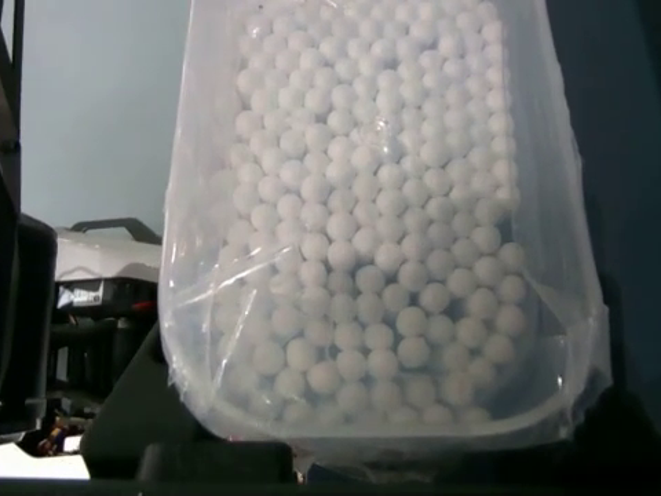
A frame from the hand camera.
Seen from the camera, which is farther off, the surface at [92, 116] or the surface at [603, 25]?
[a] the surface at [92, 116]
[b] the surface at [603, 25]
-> a
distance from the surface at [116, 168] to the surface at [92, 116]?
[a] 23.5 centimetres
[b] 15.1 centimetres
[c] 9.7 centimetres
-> b
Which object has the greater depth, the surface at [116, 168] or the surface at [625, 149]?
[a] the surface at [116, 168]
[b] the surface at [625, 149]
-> a
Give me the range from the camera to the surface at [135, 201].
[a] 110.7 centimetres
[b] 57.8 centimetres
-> a
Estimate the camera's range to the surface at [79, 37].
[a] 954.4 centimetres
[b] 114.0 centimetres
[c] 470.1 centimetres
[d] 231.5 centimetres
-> b
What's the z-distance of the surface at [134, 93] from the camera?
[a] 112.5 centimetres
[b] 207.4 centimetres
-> a
